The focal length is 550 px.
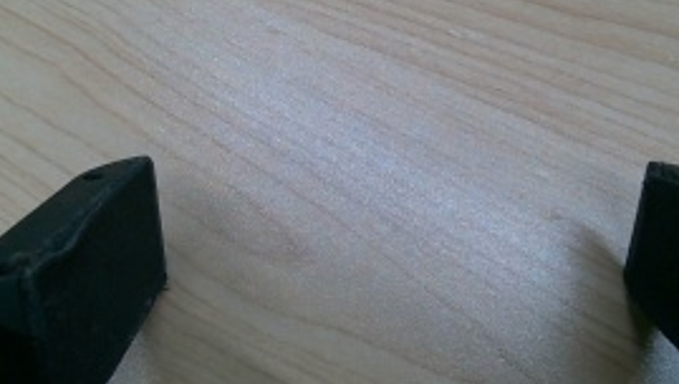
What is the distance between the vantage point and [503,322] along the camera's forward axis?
98mm

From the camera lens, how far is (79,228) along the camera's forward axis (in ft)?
0.22

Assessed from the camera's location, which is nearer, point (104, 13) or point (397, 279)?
point (397, 279)

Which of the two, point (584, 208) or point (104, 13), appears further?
point (104, 13)

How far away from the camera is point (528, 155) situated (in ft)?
0.36

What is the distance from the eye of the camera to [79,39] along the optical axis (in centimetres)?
12.4

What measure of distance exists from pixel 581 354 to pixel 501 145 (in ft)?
0.14

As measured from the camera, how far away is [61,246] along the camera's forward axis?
2.49 inches

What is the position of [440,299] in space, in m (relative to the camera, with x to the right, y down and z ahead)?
(0.018, 0.019, 0.099)

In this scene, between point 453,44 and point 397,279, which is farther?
point 453,44

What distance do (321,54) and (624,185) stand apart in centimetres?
6.9

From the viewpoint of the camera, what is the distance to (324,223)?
106 mm

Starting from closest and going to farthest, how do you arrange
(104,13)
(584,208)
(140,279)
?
(140,279) → (584,208) → (104,13)

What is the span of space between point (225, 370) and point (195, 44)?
2.78 inches

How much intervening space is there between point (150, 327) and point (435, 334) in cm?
5.0

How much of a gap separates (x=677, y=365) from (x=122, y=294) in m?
0.09

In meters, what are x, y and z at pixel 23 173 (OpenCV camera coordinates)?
(-0.064, -0.004, 0.111)

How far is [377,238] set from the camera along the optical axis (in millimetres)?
104

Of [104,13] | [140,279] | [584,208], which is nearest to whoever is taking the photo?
[140,279]

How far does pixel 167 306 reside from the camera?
10.0 cm

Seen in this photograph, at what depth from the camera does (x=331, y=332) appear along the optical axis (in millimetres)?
97

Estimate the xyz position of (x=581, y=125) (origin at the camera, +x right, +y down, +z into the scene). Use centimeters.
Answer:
(5.1, -1.4, 11.3)
